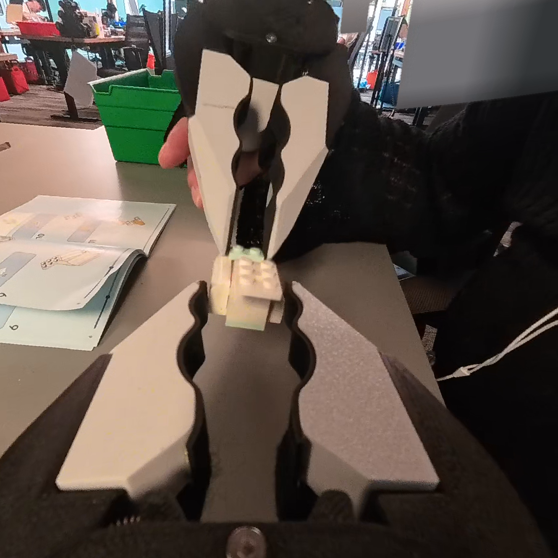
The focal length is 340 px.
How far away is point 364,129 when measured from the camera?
32.8 centimetres

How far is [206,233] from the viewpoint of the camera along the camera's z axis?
1.218ft

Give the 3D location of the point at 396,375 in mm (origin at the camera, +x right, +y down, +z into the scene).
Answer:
(30, 25, 88)

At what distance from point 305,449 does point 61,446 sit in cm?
5.0

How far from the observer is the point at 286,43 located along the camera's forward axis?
0.620 ft

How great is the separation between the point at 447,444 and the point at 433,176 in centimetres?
33.2

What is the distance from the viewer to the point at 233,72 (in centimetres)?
17.8

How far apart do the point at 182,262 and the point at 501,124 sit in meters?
0.29

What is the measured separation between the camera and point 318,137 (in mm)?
178

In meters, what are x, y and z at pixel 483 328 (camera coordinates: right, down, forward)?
(0.142, 0.037, 0.249)

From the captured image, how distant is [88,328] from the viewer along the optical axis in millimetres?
228

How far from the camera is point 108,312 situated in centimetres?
24.0

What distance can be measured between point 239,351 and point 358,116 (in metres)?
0.23

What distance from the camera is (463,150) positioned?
0.33 m

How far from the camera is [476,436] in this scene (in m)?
0.21

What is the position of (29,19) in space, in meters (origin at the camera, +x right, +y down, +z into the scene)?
(-2.943, -2.997, 4.108)

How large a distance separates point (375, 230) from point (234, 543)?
345 millimetres
